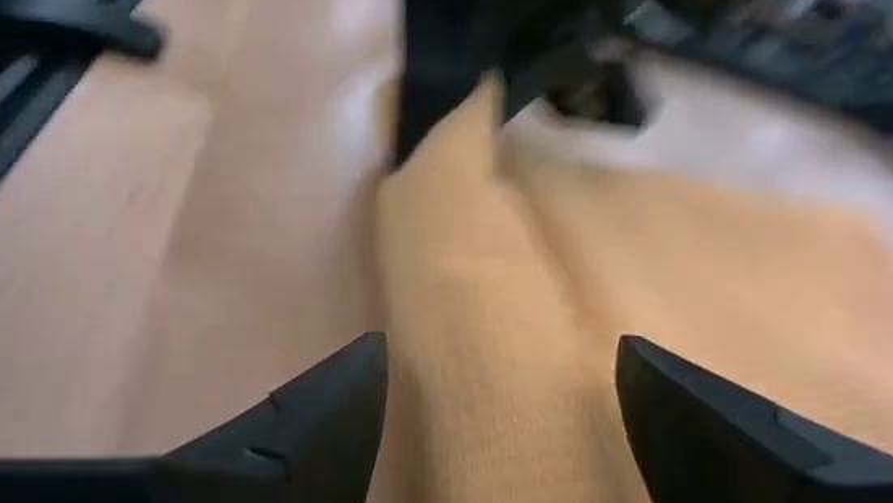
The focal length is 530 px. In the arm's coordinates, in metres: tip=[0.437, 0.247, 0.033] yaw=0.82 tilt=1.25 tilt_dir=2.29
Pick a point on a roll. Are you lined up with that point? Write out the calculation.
Roll: pixel (470, 375)
Going straight down, the gripper lands at: (476, 403)
Offset right in the image ~ -0.001 m
Offset up in the image ~ 0.007 m
Image right, in the arm's axes = (cos(yaw), sin(yaw)) = (cos(0.82), sin(0.82)) = (0.682, 0.731)
Image up, in the arm's axes = (-sin(yaw), cos(yaw)) = (-0.731, 0.682)
Move = offset right * image right + offset up * image up = -0.001 * (0.682, 0.731) + 0.007 * (-0.731, 0.682) = (-0.006, 0.004) m
Target = tip + move = (0.437, 0.247) + (-0.006, 0.004) = (0.431, 0.251) m
Length of the move = sqrt((-0.006)**2 + 0.004**2) = 0.007 m
Lined up (within 0.02 m)? 0.007 < 0.02, so yes
